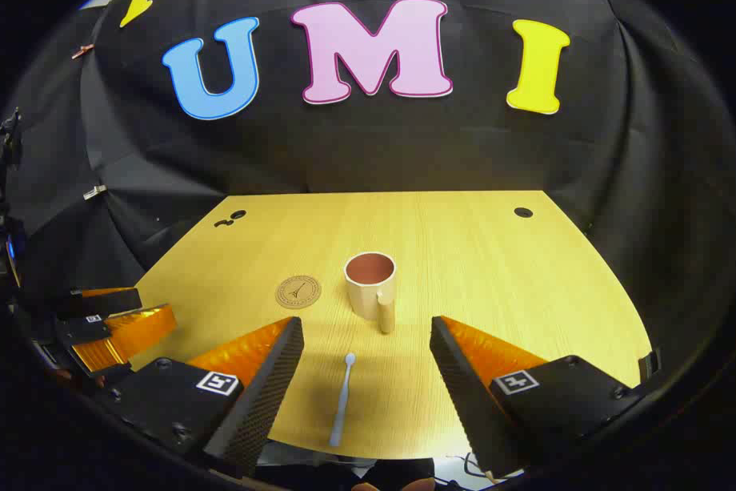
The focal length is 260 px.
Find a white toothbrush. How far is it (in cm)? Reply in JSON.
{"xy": [351, 357], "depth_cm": 30.1}
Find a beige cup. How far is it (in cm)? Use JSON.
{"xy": [369, 269], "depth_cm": 38.4}
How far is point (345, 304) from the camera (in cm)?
40.0
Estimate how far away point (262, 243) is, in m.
0.594
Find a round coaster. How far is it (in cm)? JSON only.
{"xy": [298, 293], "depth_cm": 43.3}
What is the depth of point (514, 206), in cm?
60.5
